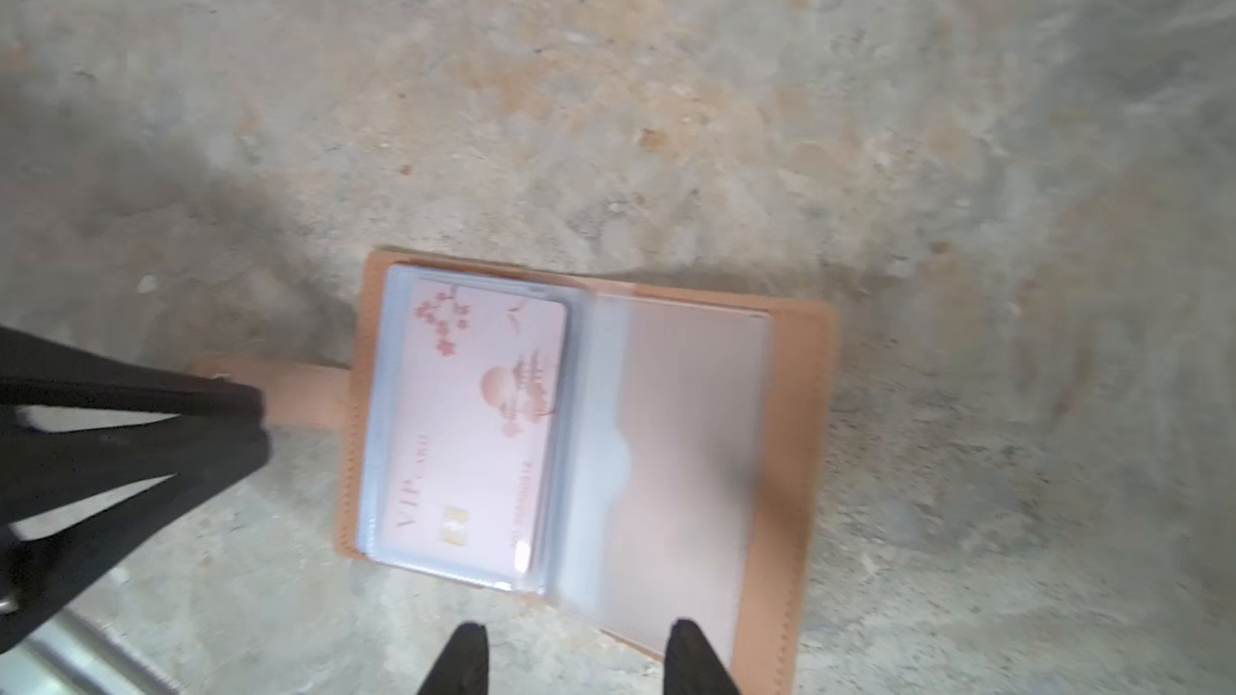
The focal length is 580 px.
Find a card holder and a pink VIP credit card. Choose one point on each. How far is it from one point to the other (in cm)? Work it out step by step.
Card holder: at (683, 445), depth ≈ 17.6 cm
Pink VIP credit card: at (483, 344), depth ≈ 19.1 cm
Gap in the image plane ≈ 6.9 cm
Depth gap = 19.1 − 17.6 = 1.5 cm
Straight-line distance = √(gap in the image plane² + depth gap²) = √(6.9² + 1.5²) = 7.1 cm
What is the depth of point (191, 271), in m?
0.227
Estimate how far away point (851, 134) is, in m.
0.180
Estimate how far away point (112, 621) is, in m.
0.233
